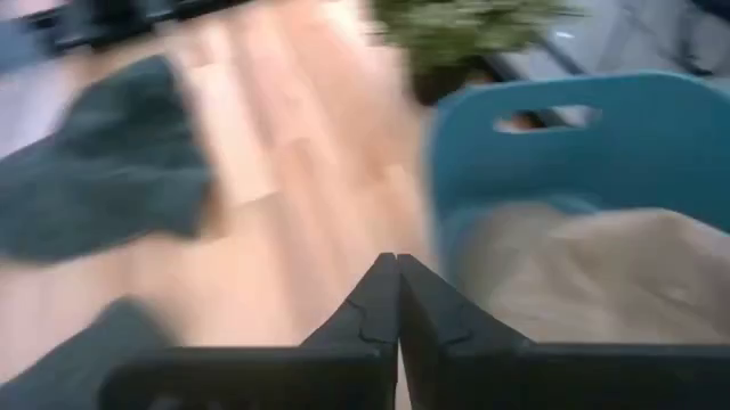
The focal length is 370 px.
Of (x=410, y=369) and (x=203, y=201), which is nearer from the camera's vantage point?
(x=410, y=369)

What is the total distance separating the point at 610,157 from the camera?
262mm

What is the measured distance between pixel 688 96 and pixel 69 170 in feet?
1.430

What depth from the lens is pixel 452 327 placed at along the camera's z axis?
64 millimetres

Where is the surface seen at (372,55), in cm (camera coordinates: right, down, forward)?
(1.1, -17.6, 42.4)

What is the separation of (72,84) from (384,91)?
1.197 ft

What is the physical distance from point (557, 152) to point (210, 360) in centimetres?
28.9

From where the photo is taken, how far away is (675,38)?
1.638 metres

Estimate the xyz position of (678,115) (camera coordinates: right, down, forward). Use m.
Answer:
(0.190, -0.055, 0.220)

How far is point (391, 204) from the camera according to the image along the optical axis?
32.6 cm

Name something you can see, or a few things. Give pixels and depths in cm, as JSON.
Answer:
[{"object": "beige hat", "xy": [593, 268], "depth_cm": 19.0}]

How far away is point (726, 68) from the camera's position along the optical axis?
1.536m

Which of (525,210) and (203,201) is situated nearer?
(525,210)

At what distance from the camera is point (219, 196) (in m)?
0.339

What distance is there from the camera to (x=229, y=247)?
31.3 cm

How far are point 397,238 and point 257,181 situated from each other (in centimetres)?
14.1

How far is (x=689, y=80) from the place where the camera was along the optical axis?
211 mm

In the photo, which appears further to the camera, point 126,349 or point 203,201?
point 203,201
